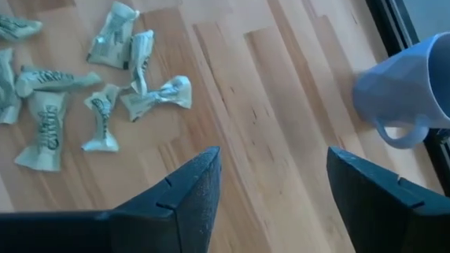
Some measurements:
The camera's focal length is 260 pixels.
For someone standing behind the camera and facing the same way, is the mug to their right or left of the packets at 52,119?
right

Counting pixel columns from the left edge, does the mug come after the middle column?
yes

